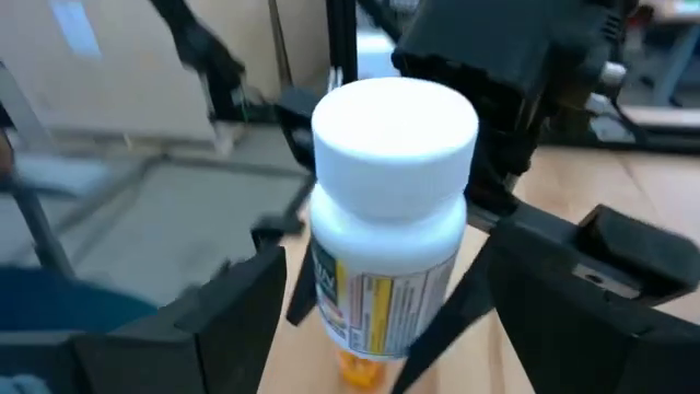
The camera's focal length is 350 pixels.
The span of the white bottle from edge to edge is 2 inches.
From the lens, the white bottle is about 3 inches away.
Measured from the camera, the cap is 3 inches away.
